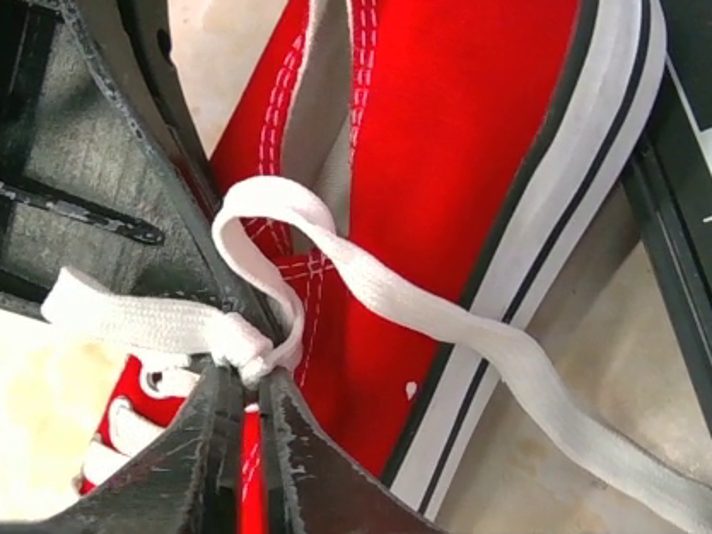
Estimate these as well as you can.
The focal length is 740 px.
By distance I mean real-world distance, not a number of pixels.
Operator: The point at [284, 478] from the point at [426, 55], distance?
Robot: approx. 8.4 cm
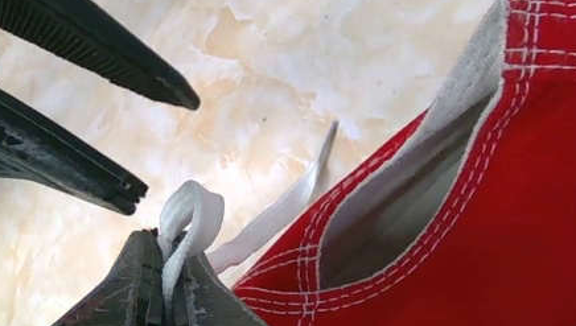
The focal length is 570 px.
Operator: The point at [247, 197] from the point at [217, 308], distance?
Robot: approx. 17.9 cm
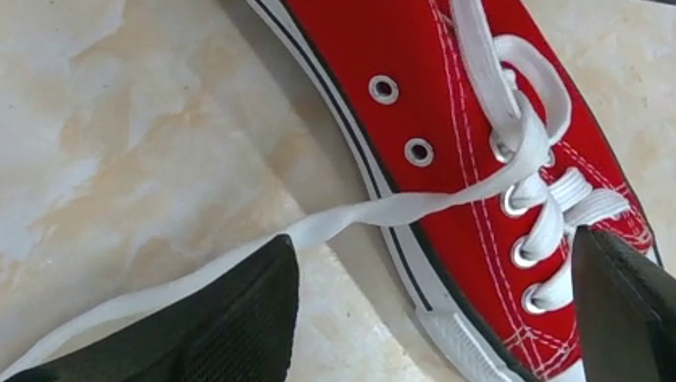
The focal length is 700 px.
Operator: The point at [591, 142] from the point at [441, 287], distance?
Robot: approx. 7.0 cm
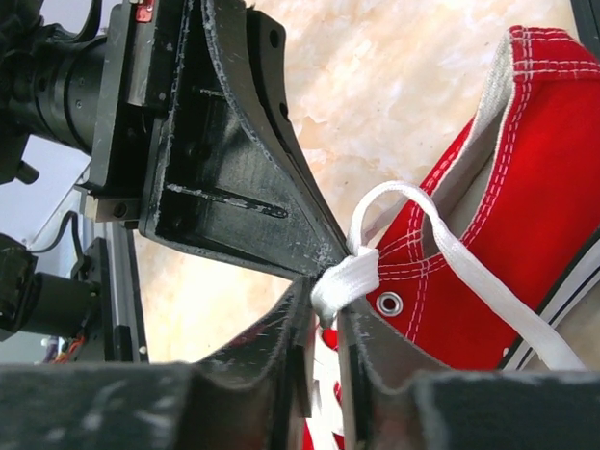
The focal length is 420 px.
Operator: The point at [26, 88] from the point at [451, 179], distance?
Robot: approx. 18.7 cm
